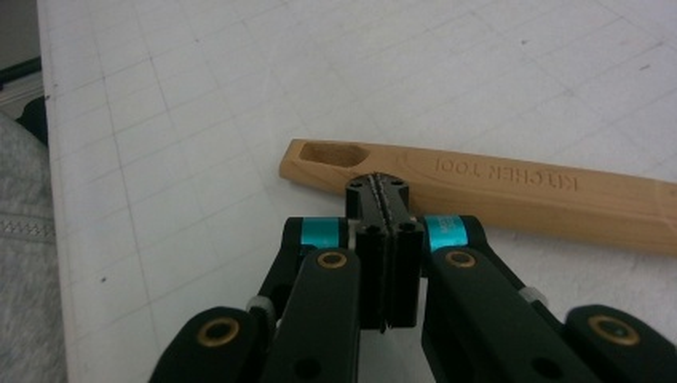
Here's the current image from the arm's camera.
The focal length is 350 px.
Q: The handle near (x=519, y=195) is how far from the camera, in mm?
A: 104 mm or so.
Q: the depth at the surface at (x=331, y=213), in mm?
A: 104 mm, roughly.
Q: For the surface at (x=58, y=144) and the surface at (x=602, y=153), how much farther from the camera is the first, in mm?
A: Close to 29 mm.
